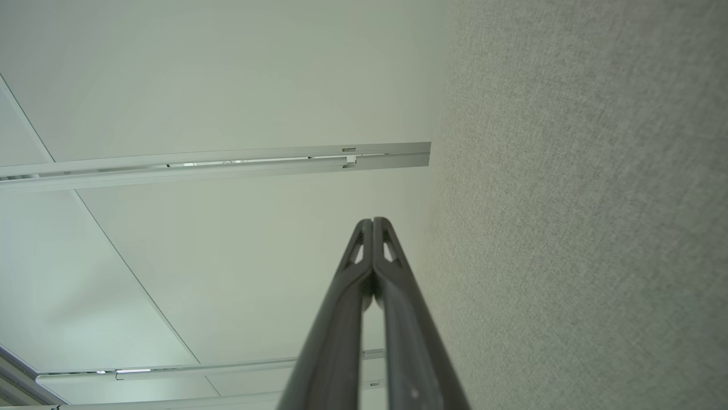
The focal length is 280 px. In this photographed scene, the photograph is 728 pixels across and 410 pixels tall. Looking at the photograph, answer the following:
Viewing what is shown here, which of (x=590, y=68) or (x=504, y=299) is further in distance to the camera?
(x=504, y=299)

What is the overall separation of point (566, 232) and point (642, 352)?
0.07 metres

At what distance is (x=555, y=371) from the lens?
0.18 metres

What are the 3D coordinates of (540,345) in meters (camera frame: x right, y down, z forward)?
(0.125, 0.101, 0.195)

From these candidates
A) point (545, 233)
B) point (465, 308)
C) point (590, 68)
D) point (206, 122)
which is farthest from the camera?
point (206, 122)

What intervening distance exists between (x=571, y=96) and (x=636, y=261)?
0.10 meters

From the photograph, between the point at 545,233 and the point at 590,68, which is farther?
the point at 545,233

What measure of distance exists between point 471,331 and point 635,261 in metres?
0.21

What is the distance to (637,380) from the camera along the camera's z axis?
5.01 inches

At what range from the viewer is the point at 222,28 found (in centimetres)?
50.4

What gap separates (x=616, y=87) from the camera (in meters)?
0.13

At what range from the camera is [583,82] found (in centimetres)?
15.0

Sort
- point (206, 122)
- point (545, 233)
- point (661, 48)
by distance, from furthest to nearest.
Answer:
point (206, 122)
point (545, 233)
point (661, 48)

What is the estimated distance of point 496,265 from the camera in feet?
0.81

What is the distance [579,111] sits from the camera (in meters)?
0.15

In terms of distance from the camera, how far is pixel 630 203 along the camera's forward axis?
0.13m

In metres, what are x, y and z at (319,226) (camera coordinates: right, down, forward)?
(-0.110, 0.058, 0.713)

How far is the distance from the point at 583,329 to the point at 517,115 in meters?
0.15

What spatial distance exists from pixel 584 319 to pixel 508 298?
0.248ft

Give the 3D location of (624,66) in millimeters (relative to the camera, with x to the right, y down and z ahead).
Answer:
(124, -65, 127)

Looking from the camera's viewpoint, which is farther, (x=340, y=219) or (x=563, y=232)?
(x=340, y=219)

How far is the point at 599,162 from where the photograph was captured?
14.3cm

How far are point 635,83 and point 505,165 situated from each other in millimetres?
105
